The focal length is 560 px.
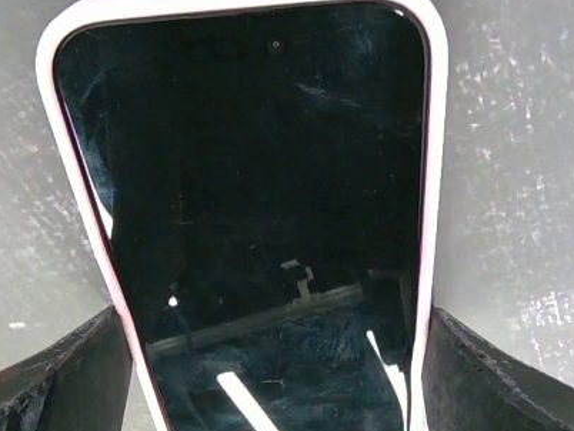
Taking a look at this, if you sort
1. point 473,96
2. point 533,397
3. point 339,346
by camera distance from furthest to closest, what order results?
point 339,346, point 473,96, point 533,397

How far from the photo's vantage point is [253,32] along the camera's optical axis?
0.100 m

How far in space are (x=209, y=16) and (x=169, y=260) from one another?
0.054 m

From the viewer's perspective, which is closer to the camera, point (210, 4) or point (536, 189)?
point (210, 4)

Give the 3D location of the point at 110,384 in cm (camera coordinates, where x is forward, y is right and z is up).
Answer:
(12.0, -3.8, -3.7)

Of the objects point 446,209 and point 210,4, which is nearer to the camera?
point 210,4

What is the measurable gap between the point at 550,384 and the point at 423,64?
0.196 feet

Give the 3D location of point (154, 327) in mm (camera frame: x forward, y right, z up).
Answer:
(137, -32, -28)

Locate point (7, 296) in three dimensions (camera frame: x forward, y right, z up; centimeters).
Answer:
(14.9, -7.4, -2.2)

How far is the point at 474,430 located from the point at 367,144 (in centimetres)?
5.7

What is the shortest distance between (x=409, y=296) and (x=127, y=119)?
0.073 m

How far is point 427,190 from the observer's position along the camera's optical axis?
115 millimetres

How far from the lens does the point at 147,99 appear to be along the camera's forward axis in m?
0.106

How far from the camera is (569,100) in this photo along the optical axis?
0.382 feet

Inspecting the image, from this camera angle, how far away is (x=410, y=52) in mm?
101

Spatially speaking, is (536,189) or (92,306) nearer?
(536,189)

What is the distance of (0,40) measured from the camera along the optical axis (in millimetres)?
113

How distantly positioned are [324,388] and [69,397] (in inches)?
2.78

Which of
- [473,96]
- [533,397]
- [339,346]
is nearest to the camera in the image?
[533,397]

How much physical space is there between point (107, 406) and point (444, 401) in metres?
0.073

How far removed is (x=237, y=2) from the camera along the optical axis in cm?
9.8

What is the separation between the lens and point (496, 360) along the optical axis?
0.103m

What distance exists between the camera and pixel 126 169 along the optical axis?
114mm
